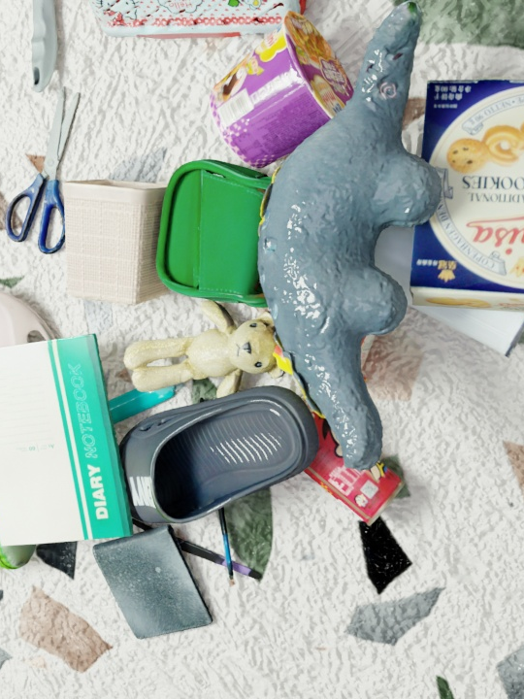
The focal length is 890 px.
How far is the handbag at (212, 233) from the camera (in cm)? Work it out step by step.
Edge pixels: (214, 159), (215, 301)
Physical size ≈ 13.2 cm
Size in the image = sqrt((215 - 214)^2 + (301 - 159)^2) = 142 px
Distance = focal length * physical size / size in the image = 890 * 13.2 / 142 = 82.7 cm
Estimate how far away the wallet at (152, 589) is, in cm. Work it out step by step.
Edge pixels: (129, 536), (173, 632)
Physical size ≈ 11.2 cm
Size in the image = sqrt((173 - 129)^2 + (632 - 536)^2) = 106 px
Distance = focal length * physical size / size in the image = 890 * 11.2 / 106 = 94.0 cm
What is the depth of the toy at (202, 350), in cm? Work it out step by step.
Edge pixels: (131, 380), (274, 326)
Physical size ≈ 14.7 cm
Size in the image = sqrt((274 - 131)^2 + (380 - 326)^2) = 153 px
Distance = focal length * physical size / size in the image = 890 * 14.7 / 153 = 85.5 cm
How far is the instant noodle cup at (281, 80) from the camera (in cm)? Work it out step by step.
Edge pixels: (329, 44), (229, 146)
Physical size ≈ 12.5 cm
Size in the image = sqrt((329 - 229)^2 + (146 - 44)^2) = 143 px
Distance = focal length * physical size / size in the image = 890 * 12.5 / 143 = 77.8 cm
